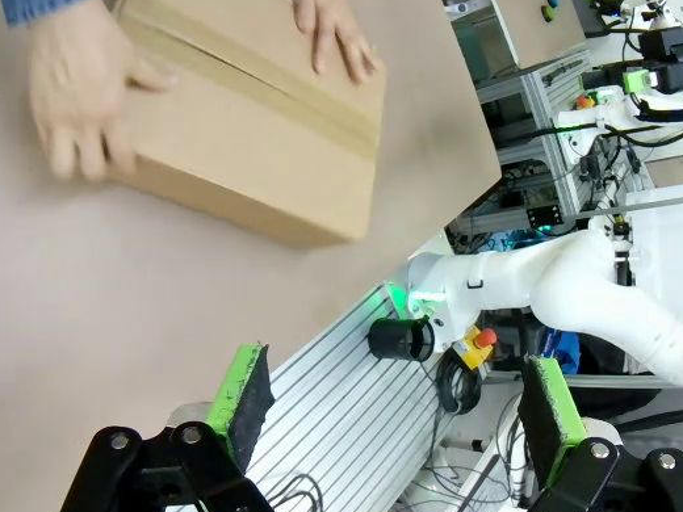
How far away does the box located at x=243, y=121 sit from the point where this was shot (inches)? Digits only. 18.0
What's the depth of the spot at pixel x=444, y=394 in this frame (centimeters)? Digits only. 103.0
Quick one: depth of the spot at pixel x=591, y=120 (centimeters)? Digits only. 162.1
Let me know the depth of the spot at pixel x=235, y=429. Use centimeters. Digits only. 10.9
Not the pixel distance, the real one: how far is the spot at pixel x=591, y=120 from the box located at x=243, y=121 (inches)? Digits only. 64.0
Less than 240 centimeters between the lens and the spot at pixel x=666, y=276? yep
